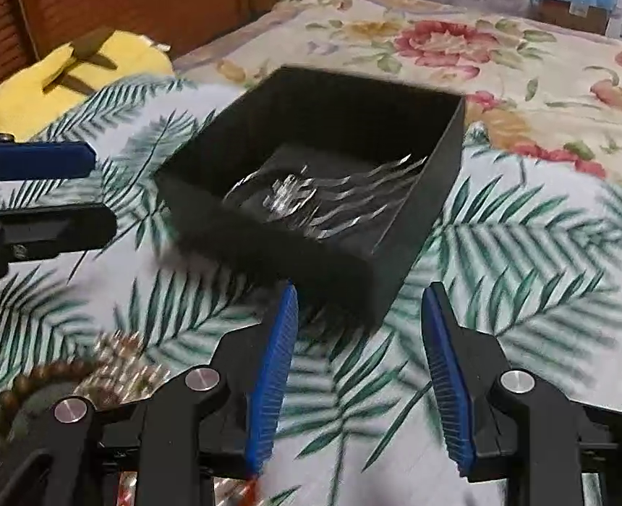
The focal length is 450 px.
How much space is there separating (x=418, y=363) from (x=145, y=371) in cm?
12.7

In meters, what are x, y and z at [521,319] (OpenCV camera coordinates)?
(0.099, 0.034, 0.195)

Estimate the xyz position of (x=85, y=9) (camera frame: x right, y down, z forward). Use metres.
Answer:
(-0.533, -0.522, 0.810)

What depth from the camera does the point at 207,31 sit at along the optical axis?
1169mm

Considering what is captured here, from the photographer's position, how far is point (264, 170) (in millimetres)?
290

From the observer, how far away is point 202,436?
0.235 ft

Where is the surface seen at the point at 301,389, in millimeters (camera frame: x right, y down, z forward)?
(-5, 61, 193)

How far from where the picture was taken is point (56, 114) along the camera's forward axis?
0.590 meters

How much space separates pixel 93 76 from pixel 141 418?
738mm

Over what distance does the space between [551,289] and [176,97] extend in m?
0.351

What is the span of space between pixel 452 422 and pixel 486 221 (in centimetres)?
18.1

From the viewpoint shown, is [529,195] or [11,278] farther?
[11,278]

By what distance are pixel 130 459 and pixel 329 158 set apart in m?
0.249

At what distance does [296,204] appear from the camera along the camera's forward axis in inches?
10.07

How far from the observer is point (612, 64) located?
2.852 feet

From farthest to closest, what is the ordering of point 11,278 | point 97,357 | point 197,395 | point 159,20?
point 159,20, point 11,278, point 97,357, point 197,395

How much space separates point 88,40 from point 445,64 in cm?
77.3

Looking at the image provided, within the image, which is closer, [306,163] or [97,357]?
[97,357]

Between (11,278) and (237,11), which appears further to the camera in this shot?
(237,11)

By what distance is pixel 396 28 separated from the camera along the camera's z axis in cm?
109.3

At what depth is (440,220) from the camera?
9.59 inches

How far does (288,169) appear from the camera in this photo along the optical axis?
28.8 centimetres

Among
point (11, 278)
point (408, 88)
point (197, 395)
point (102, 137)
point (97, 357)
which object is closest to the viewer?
point (197, 395)
